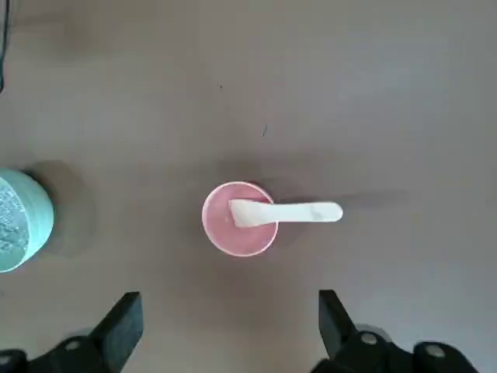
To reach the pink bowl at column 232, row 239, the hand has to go left.
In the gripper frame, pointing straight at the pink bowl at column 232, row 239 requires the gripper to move down.
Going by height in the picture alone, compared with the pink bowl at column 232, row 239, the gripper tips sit lower.
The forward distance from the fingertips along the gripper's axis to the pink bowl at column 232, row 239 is 328 millimetres.
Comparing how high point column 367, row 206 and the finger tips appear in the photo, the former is higher.
